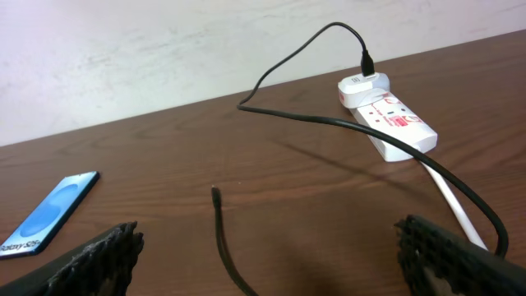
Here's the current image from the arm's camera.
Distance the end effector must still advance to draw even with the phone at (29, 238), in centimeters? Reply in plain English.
That'd be 19.8 centimetres.

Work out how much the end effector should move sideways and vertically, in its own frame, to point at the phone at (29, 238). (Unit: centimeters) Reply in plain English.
Move 31.2 centimetres left and 19.0 centimetres down.

